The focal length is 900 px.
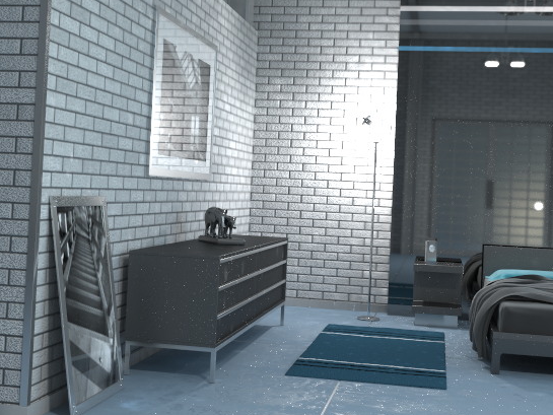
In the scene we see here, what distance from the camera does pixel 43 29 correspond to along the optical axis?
3.85m

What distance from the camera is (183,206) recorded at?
6115 mm

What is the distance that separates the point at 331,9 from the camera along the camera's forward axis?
8.15m

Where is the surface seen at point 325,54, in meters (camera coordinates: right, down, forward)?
(0.44, -1.40, 8.16)

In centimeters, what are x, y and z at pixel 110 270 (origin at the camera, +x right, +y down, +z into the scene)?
(-85, 32, 460)

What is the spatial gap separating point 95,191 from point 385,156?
4.03 meters

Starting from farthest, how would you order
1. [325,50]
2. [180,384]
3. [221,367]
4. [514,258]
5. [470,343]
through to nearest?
[325,50], [514,258], [470,343], [221,367], [180,384]

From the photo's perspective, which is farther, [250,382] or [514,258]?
[514,258]

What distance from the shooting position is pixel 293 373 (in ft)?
17.0

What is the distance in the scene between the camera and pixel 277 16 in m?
8.24

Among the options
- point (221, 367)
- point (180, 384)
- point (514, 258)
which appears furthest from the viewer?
point (514, 258)

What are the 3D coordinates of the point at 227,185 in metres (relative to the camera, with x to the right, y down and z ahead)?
(-0.40, -0.18, 7.38)

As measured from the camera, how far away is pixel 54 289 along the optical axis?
4.10 m

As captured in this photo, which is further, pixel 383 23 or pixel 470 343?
pixel 383 23

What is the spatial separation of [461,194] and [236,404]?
398 centimetres

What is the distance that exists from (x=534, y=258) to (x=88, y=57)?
460cm

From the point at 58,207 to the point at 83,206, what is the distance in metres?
0.30

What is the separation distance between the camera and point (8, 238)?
3893 millimetres

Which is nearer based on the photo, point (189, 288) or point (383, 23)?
point (189, 288)

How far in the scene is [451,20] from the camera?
781 centimetres

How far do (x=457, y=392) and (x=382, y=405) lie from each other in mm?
603

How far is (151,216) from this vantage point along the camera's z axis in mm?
5447

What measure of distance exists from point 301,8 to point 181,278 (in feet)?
13.3
